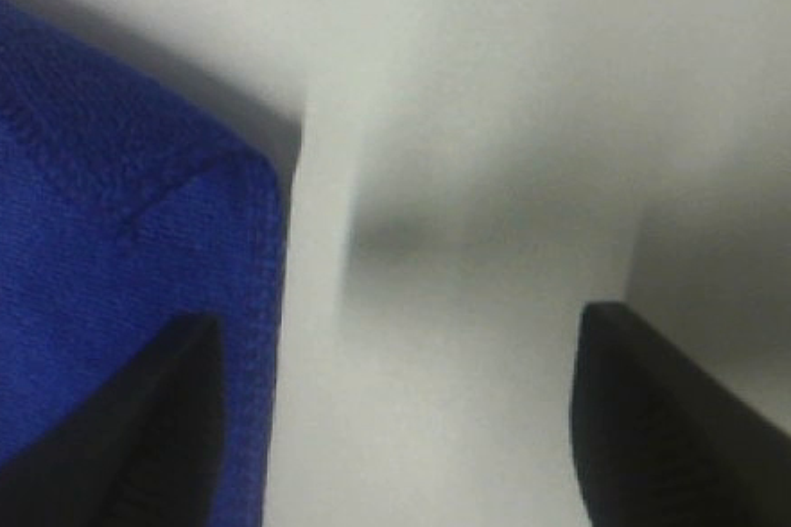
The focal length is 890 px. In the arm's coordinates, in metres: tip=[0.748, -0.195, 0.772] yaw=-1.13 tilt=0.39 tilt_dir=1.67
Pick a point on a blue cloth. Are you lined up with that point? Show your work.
Blue cloth: pixel (27, 207)
Going straight down, the gripper lands at: (450, 294)
Offset right in the picture ~ -0.084 m
Offset up in the picture ~ 0.004 m
Picture right, in the arm's axes = (cos(yaw), sin(yaw)) = (cos(-1.13), sin(-1.13)) = (0.427, -0.904)
Picture up, in the arm's axes = (-sin(yaw), cos(yaw)) = (0.904, 0.427)
Move = offset right * picture right + offset up * picture up = -0.084 * (0.427, -0.904) + 0.004 * (0.904, 0.427) = (-0.032, 0.078) m
Goal = tip + move = (0.748, -0.195) + (-0.032, 0.078) = (0.716, -0.117) m
Length of the move = sqrt((-0.032)**2 + 0.078**2) = 0.084 m
Lined up (within 0.02 m)? 0.084 >= 0.02, so no
